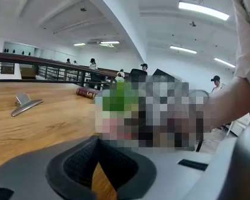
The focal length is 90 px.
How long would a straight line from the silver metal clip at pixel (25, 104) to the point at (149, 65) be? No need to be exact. Roughly 5.3 m.
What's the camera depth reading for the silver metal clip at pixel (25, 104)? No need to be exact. Roughly 0.2 m.
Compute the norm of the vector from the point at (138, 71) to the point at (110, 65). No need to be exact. Roughly 3.8 m.
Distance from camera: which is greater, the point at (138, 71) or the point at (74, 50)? The point at (74, 50).
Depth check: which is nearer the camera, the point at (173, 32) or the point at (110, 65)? The point at (173, 32).
